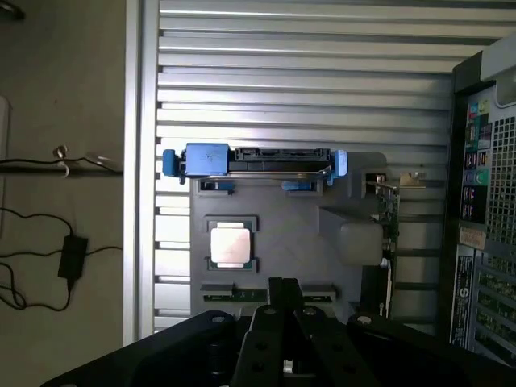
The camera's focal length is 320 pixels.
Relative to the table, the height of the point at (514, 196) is 0.09 m.
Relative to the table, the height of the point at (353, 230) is 0.15 m.
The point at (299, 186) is 0.03 m above the table.
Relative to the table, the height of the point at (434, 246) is 0.00 m.
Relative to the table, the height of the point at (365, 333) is 0.26 m.
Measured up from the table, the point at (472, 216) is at 0.04 m.
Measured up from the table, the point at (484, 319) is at 0.04 m.
